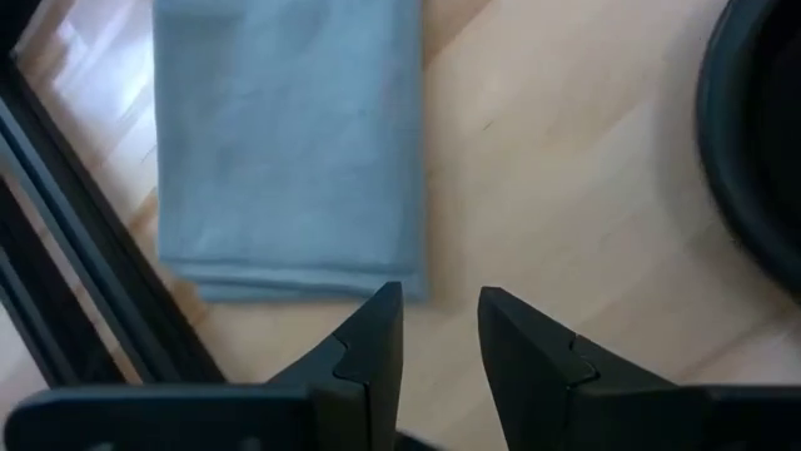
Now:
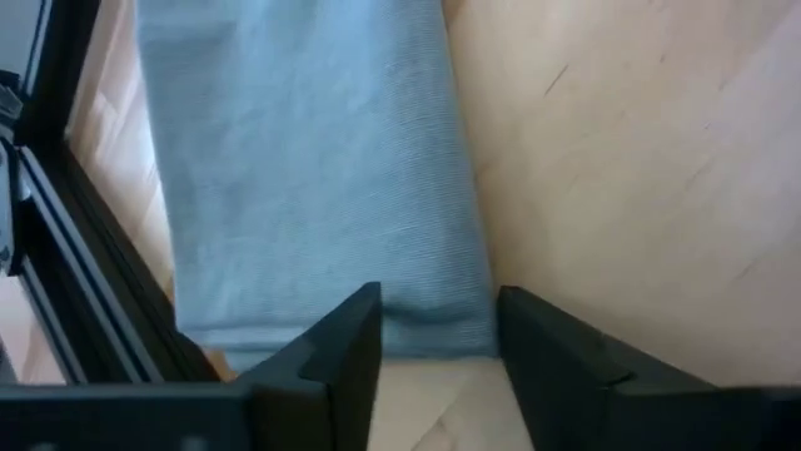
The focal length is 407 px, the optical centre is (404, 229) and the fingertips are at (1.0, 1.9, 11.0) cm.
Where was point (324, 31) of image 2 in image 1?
[329, 45]
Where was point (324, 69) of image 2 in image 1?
[323, 74]
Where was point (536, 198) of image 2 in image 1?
[461, 199]
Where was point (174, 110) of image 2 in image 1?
[179, 75]
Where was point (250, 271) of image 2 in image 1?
[232, 221]
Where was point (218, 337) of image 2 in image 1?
[195, 270]
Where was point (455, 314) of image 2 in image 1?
[397, 267]
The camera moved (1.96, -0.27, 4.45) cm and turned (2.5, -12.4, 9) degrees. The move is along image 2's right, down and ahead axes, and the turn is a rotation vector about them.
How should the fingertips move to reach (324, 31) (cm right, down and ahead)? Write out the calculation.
In image 1: (329, 45)
Lens distortion: small
Corrected for the turn = (329, 45) rotated by (-2.5, 12.4, -9) degrees = (393, 76)
Shift in x = 393 - 324 = 69 px
Pixels from centre = 393 - 404 = -11 px
Depth = (focal length · move right - pixels from centre · move ahead) / shift = (407 · 1.96 - (-11) · 4.45) / 69 = (797.72 - (-48.95)) / 69 = 846.67 / 69 = 12.3 cm
Right of the camera = (x - centre x) · depth / focal length = (324 - 404) · 12.3 / 407 = -2.4 cm
Down from the camera = (y - centre y) · depth / focal length = (31 - 229) · 12.3 / 407 = -6.0 cm
From the fingertips = (right, down, depth) - fingertips = (-2.4, -6.0, 12.3) - (1.0, 1.9, 11.0) = (-3.4, -7.9, 1.3) cm
Is that point where the fingertips would close? no
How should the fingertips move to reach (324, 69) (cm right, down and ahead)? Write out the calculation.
In image 1: (323, 74)
Lens distortion: small
Corrected for the turn = (323, 74) rotated by (-2.5, 12.4, -9) degrees = (391, 105)
Shift in x = 391 - 324 = 67 px
Pixels from centre = 391 - 404 = -13 px
Depth = (focal length · move right - pixels from centre · move ahead) / shift = (407 · 1.96 - (-13) · 4.45) / 67 = (797.72 - (-57.85)) / 67 = 855.57 / 67 = 12.8 cm
Right of the camera = (x - centre x) · depth / focal length = (324 - 404) · 12.8 / 407 = -2.5 cm
Down from the camera = (y - centre y) · depth / focal length = (69 - 229) · 12.8 / 407 = -5.0 cm
From the fingertips = (right, down, depth) - fingertips = (-2.5, -5.0, 12.8) - (1.0, 1.9, 11.0) = (-3.5, -6.9, 1.8) cm
Is that point where the fingertips would close? no
